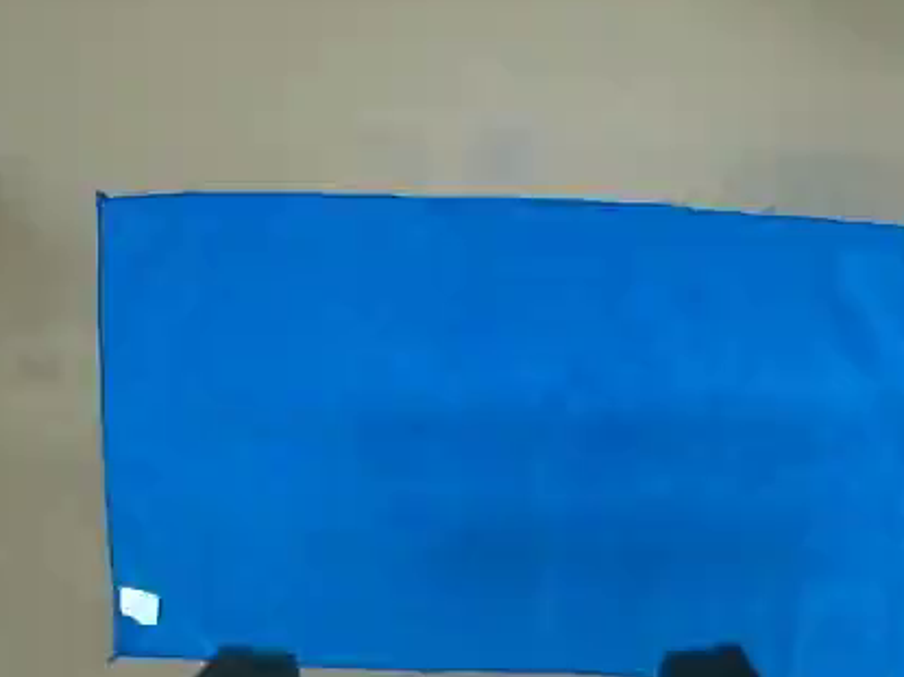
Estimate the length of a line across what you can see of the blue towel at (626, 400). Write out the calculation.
Physical size ≈ 34.1 cm
Endpoints: (609, 674), (639, 205)
Size in pixels = √((639 − 609)² + (674 − 205)²) = 470 px
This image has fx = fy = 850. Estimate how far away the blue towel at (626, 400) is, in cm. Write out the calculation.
Distance from the camera = focal length × physical size ÷ size in pixels = 850 × 34.1 ÷ 470 = 61.7 cm
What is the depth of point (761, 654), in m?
0.621
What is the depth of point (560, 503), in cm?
60.4
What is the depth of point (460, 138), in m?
0.571
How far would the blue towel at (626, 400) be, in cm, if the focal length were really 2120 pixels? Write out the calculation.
Distance from the camera = focal length × physical size ÷ size in pixels = 2120 × 34.1 ÷ 470 = 153.8 cm
